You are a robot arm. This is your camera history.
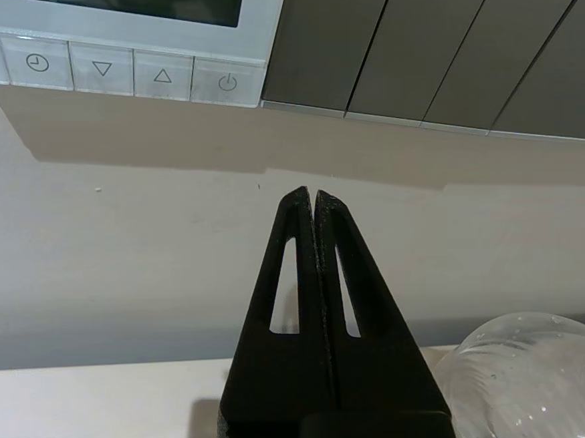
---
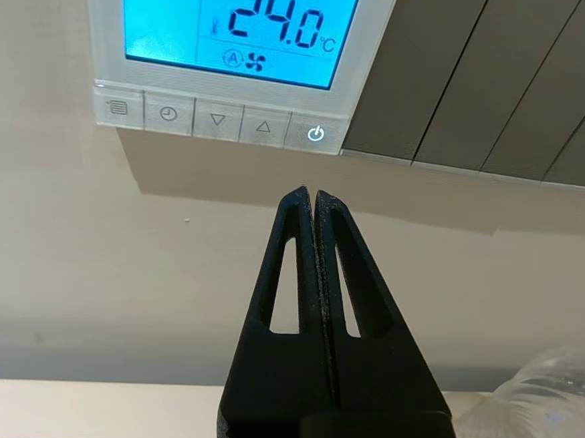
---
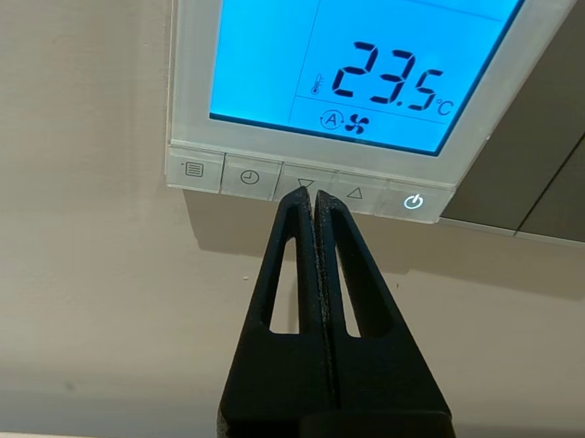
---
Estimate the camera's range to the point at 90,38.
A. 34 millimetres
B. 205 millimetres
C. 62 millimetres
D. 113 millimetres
D

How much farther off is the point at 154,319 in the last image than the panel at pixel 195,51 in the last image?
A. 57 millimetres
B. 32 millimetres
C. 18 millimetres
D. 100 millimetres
D

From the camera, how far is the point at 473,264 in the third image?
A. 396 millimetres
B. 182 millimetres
B

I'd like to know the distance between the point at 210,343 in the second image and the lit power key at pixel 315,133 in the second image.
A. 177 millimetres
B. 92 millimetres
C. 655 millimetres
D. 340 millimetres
A

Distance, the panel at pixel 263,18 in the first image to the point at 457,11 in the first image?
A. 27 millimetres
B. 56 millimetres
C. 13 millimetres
B

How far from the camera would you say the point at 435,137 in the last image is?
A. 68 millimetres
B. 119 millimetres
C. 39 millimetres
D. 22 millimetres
B

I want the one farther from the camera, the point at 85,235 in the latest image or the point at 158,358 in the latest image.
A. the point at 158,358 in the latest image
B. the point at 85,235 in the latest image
A

